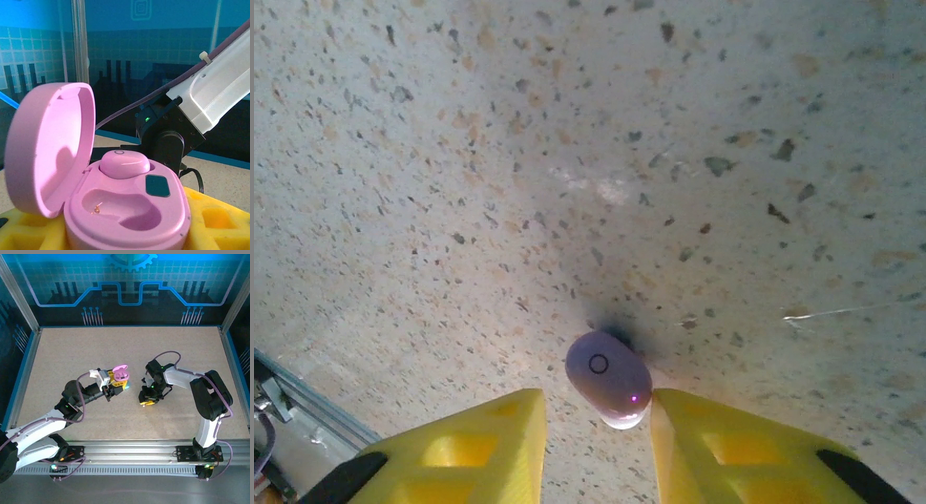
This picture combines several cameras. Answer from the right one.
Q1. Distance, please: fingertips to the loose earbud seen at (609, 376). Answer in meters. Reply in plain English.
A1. That's about 0.01 meters.

